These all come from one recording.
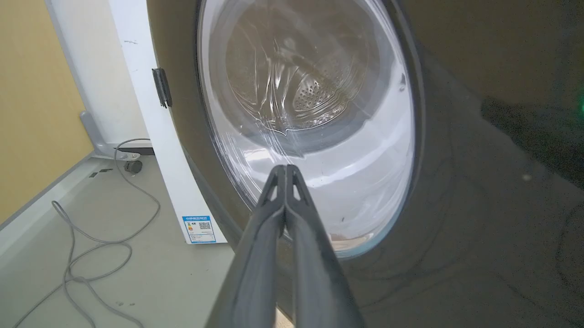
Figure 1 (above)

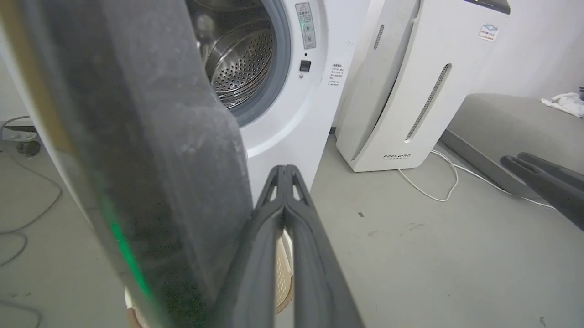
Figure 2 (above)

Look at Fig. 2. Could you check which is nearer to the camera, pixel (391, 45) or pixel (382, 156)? pixel (391, 45)
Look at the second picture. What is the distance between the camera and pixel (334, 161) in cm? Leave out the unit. 104.8
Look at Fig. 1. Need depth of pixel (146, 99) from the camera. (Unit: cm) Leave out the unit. 39.6
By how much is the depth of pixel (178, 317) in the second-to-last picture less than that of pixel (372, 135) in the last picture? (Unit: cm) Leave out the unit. 37.2
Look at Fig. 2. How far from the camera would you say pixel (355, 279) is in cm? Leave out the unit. 61.6
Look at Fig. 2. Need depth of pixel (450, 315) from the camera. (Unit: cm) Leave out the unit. 57.2
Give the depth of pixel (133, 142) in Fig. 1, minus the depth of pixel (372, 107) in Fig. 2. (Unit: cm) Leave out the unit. 16.7
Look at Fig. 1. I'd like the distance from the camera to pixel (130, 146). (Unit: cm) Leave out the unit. 101.1
